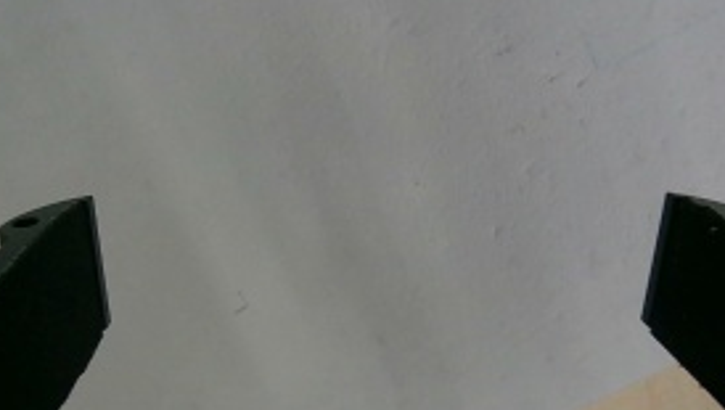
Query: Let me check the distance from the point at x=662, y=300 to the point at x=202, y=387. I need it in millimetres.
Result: 165 millimetres.
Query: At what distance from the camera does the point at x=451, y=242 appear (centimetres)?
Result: 21.2 centimetres.
